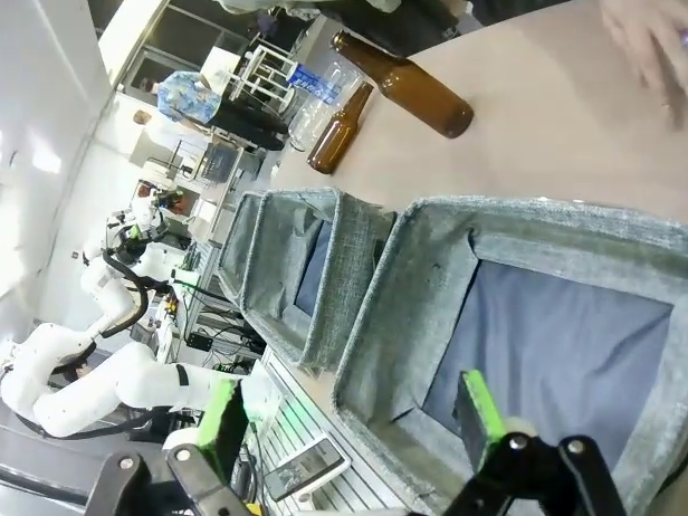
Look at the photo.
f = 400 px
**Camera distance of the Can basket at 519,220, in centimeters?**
28.7

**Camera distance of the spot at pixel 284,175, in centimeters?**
104.7

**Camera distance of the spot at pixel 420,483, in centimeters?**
26.1

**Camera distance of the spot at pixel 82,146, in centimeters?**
451.4

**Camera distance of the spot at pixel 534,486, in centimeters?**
8.4

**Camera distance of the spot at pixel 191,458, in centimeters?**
9.2

